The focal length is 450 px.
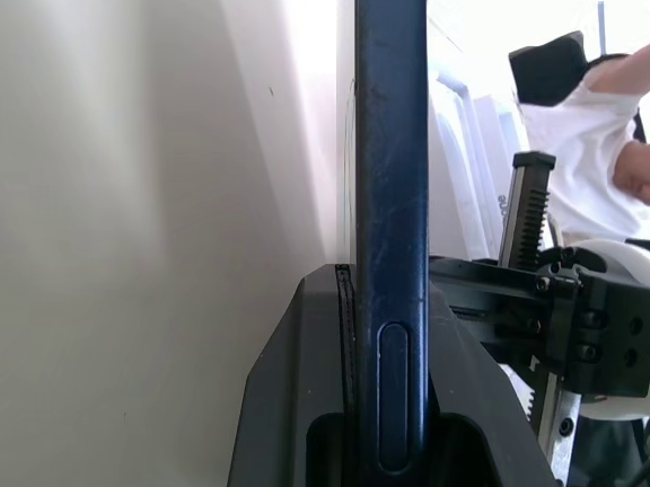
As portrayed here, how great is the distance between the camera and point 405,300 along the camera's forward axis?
6.0cm

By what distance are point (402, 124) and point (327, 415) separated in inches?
1.56

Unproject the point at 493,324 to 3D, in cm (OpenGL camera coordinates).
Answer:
(4.7, -2.3, -12.6)

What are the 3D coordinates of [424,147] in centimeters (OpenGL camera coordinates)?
(1.4, 1.3, -6.1)

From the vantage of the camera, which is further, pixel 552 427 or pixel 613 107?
pixel 613 107

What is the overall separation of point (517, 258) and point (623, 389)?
2.03 inches

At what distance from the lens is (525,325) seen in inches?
5.09

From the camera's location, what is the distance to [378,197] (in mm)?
60

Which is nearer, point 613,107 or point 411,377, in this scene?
point 411,377

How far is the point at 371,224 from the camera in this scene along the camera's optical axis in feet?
0.197

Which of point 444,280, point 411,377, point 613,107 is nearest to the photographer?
point 411,377

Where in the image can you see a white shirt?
(589,135)

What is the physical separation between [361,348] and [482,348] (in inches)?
0.95

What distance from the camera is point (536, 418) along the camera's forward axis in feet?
0.462

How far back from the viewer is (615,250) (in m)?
0.151

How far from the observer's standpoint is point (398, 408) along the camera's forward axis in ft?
0.191

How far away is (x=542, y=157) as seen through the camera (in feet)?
0.530

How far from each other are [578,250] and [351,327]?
0.390 ft
